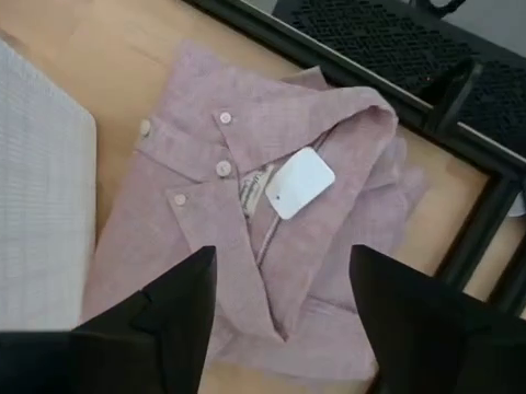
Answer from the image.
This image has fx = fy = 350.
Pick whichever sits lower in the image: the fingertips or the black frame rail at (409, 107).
The fingertips.

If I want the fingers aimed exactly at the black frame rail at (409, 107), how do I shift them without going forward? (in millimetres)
137 millimeters right, 21 millimeters up.

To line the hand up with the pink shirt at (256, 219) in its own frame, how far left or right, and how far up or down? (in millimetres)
4 millimeters left, 56 millimeters down.

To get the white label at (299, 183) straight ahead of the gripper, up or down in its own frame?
Down.

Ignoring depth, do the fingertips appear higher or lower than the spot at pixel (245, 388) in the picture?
Higher.

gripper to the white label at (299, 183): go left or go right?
Right.

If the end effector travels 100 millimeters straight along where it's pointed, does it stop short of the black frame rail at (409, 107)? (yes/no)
Yes.

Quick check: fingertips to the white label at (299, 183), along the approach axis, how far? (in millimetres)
151 millimeters.

